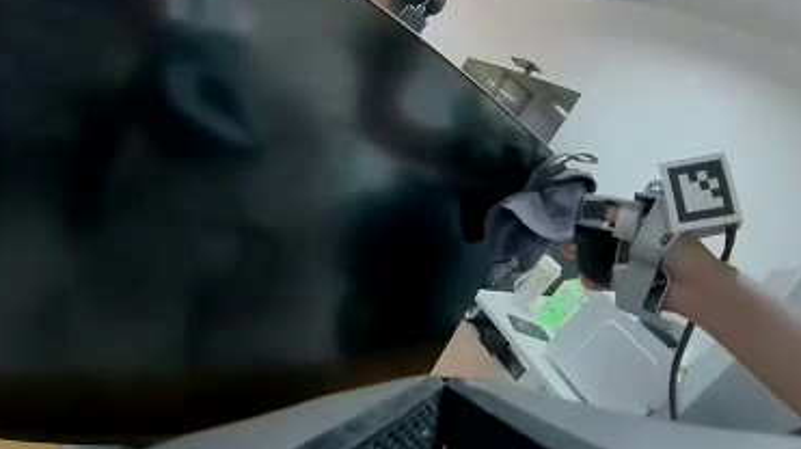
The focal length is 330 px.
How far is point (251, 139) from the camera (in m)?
0.151
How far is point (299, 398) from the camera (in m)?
0.254
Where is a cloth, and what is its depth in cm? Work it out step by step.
Pixel: (538, 216)
Edge pixels: (525, 187), (569, 237)
Size in the image = √((569 - 525)² + (237 - 187)²) = 67 px
Real size ≈ 6.6 cm
Depth = focal length · real size / size in the image = 330 · 6.6 / 67 = 32.5 cm
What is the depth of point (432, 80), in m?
0.201
